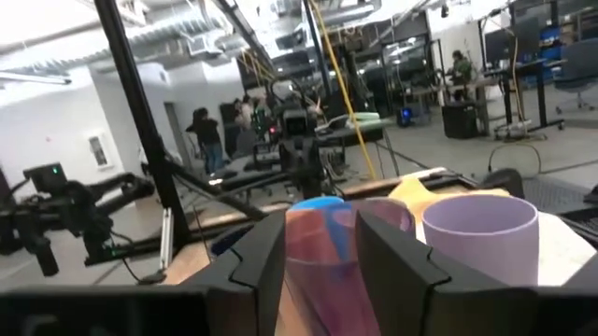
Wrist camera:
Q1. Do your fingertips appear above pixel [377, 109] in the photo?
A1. no

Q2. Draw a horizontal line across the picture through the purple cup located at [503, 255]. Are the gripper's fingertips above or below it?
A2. above

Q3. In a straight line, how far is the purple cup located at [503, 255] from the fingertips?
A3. 158 mm

